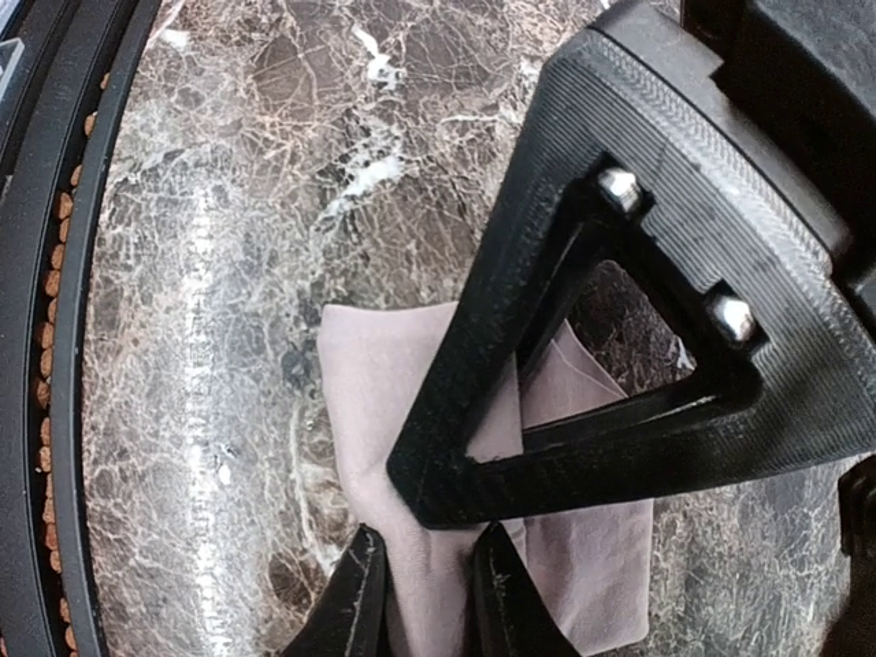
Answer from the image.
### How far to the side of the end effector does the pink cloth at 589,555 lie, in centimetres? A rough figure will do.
4 cm right

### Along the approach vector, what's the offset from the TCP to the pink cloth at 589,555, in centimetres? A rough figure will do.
1 cm

